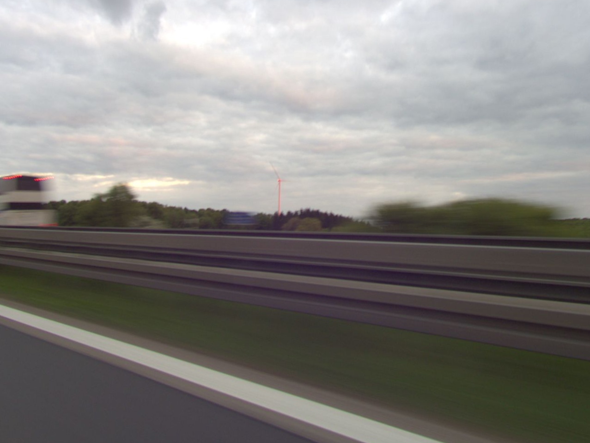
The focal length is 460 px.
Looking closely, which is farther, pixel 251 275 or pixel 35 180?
pixel 35 180

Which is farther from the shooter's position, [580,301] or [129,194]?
[129,194]

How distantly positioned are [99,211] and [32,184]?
45.7 feet

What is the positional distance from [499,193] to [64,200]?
2397 centimetres

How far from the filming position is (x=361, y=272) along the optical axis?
20.9 feet

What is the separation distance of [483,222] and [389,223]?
15.8ft

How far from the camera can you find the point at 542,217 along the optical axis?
2088 centimetres

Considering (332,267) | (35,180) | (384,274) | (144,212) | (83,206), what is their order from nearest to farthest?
(384,274)
(332,267)
(35,180)
(83,206)
(144,212)

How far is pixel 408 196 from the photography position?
2147cm

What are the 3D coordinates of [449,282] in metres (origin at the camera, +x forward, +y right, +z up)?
(5.93, 1.95, -0.75)

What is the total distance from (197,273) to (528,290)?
8961mm

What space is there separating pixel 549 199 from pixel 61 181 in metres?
26.5

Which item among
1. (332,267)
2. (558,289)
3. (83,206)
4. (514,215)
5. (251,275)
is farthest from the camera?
(83,206)

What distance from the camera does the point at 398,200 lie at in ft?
73.1

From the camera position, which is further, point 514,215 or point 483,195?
point 483,195

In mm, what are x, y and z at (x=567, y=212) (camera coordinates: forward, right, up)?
(20651, 11964, 366)

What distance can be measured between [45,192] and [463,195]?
22684 millimetres

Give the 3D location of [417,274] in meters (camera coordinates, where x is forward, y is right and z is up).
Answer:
(6.25, 1.64, -0.69)

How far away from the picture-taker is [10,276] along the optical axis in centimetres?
969

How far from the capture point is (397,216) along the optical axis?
72.7ft

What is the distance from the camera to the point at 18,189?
26.2m

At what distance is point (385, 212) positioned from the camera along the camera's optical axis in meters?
22.0

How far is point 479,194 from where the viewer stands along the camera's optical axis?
23.6 m
